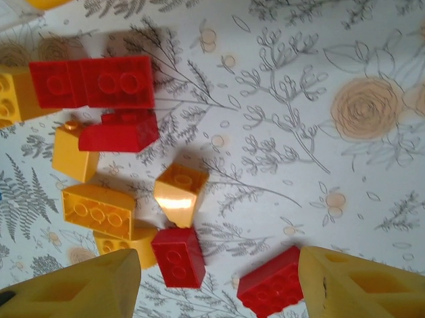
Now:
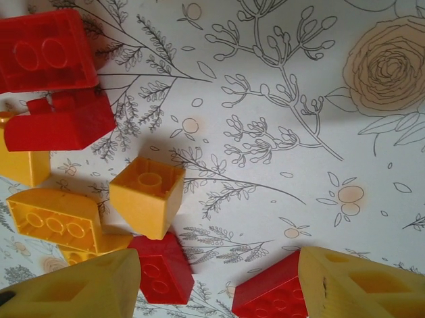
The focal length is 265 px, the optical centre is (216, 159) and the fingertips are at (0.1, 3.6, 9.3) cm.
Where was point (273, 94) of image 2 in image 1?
[281, 121]
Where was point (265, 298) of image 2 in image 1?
[266, 283]
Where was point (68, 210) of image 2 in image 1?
[112, 201]
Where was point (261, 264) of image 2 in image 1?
[263, 257]
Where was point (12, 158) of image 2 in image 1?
[73, 157]
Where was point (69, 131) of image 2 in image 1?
[132, 138]
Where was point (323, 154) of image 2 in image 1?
[315, 168]
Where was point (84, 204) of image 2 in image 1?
[126, 197]
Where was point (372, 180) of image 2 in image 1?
[351, 190]
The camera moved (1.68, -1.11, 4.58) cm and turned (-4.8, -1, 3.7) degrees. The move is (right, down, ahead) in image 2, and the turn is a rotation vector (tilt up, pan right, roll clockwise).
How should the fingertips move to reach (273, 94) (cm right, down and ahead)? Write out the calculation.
Match in image 1: (281, 121)
Lens distortion: small
Corrected for the turn = (281, 121) rotated by (4.8, 1, -3.7) degrees = (284, 93)
Shift in x = 284 - 273 = 11 px
Pixels from centre = 284 - 216 = 68 px
Depth = (focal length * move right - pixels from centre * move ahead) / shift = (265 * 1.68 - 68 * 4.58) / 11 = (445.2 - 311.44) / 11 = 133.76 / 11 = 12.2 cm
Right of the camera = (x - centre x) * depth / focal length = (273 - 216) * 12.2 / 265 = 2.6 cm
Down from the camera = (y - centre y) * depth / focal length = (94 - 159) * 12.2 / 265 = -3.0 cm
Offset = (right, down, depth) - fingertips = (2.6, -3.0, 12.2) - (0.1, 3.6, 9.3) = (2.5, -6.6, 2.9) cm
Between the fingers? no
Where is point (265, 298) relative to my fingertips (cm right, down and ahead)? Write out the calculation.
Match in image 1: (266, 283)
Lens distortion: small
Corrected for the turn = (266, 283) rotated by (4.8, 1, -3.7) degrees = (276, 254)
Shift in y = 254 - 298 = -44 px
Pixels from centre = 254 - 159 = 95 px
Depth = (focal length * move down - pixels from centre * move ahead) / shift = (265 * (-1.11) - 95 * 4.58) / (-44) = (-294.15 - 435.1) / (-44) = -729.25 / (-44) = 16.6 cm
Right of the camera = (x - centre x) * depth / focal length = (265 - 216) * 16.6 / 265 = 3.1 cm
Down from the camera = (y - centre y) * depth / focal length = (298 - 159) * 16.6 / 265 = 8.7 cm
Offset = (right, down, depth) - fingertips = (3.1, 8.7, 16.6) - (0.1, 3.6, 9.3) = (3.0, 5.1, 7.3) cm
Between the fingers? no
